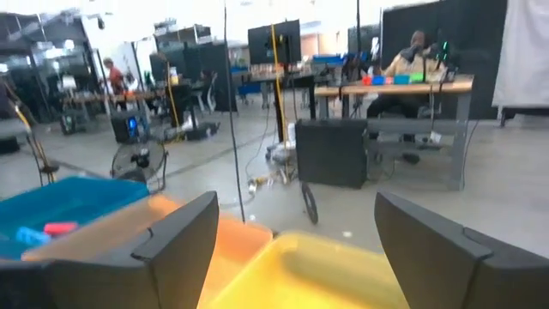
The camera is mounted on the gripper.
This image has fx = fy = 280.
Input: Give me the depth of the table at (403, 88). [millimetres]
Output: 2206 millimetres or so.
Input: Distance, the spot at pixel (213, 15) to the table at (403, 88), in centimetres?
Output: It's about 416.6 centimetres.
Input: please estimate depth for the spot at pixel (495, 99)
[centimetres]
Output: It's 367.2 centimetres away.
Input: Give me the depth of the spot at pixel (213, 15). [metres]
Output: It's roughly 5.118 metres from the lens.
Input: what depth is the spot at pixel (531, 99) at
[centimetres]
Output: Looks like 346.5 centimetres.
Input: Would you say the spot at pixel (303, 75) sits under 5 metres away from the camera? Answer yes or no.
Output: Yes
